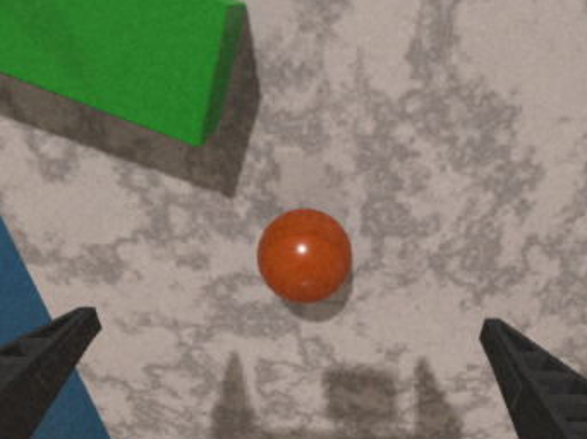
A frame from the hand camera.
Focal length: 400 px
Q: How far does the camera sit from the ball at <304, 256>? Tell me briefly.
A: Roughly 168 millimeters.
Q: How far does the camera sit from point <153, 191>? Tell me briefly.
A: Roughly 208 millimeters.
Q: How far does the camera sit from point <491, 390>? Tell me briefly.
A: Roughly 250 millimeters.
